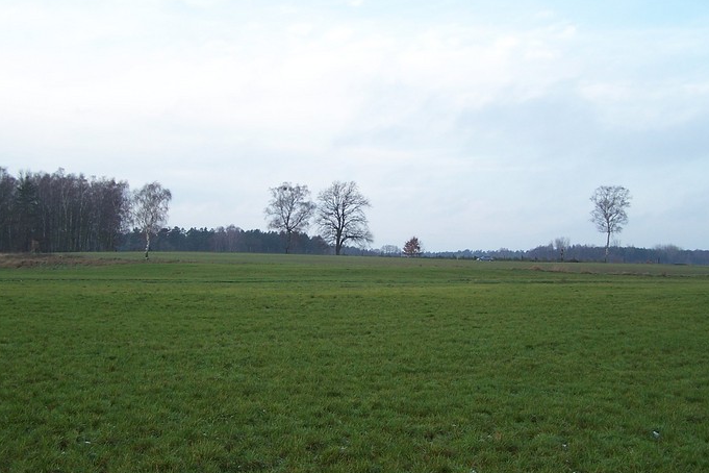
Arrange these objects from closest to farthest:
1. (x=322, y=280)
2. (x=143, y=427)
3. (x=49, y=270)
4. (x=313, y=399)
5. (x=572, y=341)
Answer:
1. (x=143, y=427)
2. (x=313, y=399)
3. (x=572, y=341)
4. (x=322, y=280)
5. (x=49, y=270)

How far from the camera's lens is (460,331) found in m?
17.4

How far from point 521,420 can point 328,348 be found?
6.39 m

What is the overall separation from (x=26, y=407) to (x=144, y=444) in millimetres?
2750

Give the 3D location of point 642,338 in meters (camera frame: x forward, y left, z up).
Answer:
(16.66, -8.61, -3.05)

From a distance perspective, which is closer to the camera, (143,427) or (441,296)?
(143,427)

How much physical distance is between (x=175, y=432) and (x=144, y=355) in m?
5.85

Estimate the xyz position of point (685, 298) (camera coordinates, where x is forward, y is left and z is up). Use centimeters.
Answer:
(2682, -1586, -299)

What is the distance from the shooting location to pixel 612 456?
7.45 meters

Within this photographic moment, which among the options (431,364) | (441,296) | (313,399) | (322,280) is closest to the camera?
(313,399)

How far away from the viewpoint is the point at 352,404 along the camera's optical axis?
31.3 feet

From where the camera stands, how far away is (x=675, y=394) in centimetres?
1087

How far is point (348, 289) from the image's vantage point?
32.5 meters

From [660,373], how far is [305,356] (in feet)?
26.6

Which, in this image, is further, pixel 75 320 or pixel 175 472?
pixel 75 320

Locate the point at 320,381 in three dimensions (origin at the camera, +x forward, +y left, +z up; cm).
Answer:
(1103, 70, -293)

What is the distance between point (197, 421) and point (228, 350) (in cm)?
559

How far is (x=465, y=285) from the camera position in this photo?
3702 cm

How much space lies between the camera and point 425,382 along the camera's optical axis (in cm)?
1121

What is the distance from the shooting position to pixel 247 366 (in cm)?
1224

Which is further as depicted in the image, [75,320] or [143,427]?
[75,320]

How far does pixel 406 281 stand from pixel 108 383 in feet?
109

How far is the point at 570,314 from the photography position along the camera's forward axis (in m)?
21.5
